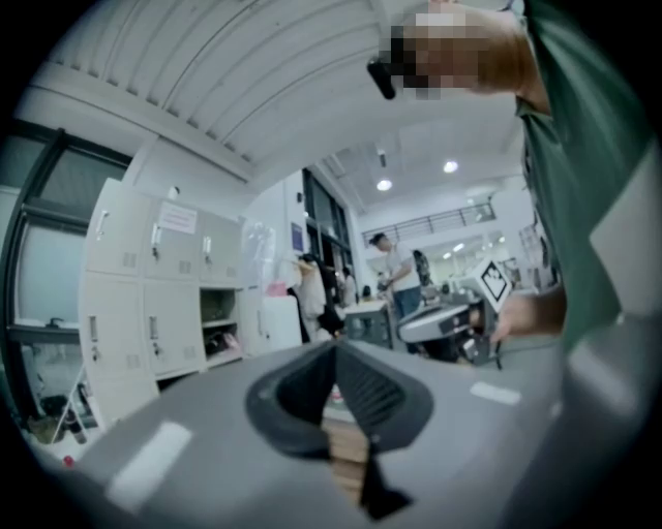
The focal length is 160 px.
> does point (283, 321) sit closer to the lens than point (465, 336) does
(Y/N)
N
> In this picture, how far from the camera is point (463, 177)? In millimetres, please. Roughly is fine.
4976 millimeters
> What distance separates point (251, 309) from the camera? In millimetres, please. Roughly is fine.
838 millimeters
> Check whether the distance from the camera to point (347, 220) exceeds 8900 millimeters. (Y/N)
N
